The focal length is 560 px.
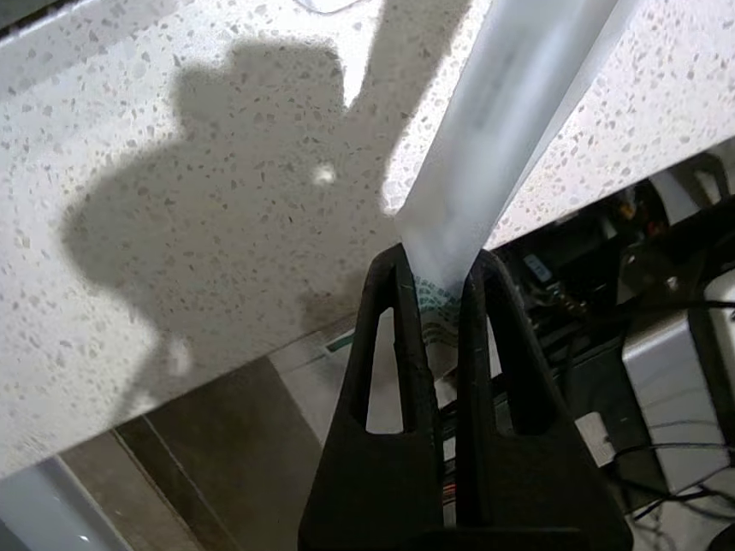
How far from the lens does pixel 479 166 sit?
0.109m

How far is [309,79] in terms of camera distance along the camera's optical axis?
0.249 m

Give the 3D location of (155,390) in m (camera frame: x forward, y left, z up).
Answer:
(0.286, 0.107, -0.058)

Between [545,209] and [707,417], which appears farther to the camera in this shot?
[707,417]

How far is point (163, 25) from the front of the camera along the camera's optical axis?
238mm

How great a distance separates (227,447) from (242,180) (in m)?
0.638

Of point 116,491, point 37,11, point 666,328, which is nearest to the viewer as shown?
point 37,11

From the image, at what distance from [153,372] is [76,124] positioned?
120mm

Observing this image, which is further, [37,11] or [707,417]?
[707,417]

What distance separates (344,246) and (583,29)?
0.185m

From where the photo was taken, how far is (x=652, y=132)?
0.269 m

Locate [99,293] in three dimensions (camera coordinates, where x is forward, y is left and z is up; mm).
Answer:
(268, 126, -8)

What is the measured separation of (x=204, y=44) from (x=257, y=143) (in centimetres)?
4.5

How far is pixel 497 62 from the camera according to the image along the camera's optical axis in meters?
0.104

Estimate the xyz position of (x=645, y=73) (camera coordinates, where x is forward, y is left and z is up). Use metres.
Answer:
(0.260, -0.131, 0.095)

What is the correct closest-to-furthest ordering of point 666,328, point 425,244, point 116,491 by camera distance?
point 425,244
point 666,328
point 116,491

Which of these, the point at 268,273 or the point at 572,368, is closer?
the point at 268,273

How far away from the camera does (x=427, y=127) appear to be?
0.849 ft

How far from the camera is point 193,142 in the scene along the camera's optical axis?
25.2 cm

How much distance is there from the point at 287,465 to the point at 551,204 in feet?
2.792

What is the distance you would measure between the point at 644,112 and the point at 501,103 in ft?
0.657

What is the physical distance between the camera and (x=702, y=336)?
1.278 feet

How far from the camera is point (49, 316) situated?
0.269 m
